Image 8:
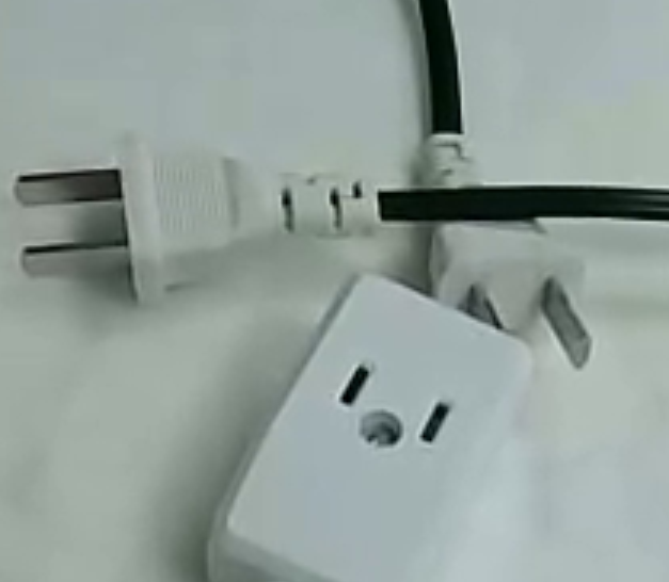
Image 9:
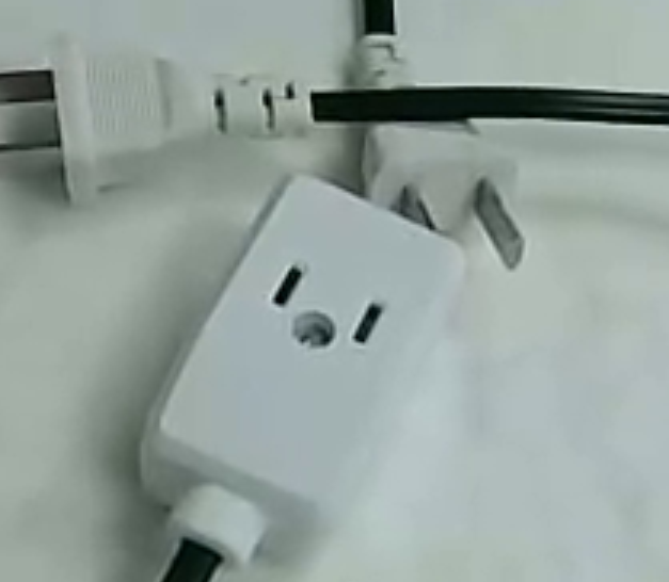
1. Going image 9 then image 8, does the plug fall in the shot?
yes
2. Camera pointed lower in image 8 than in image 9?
no
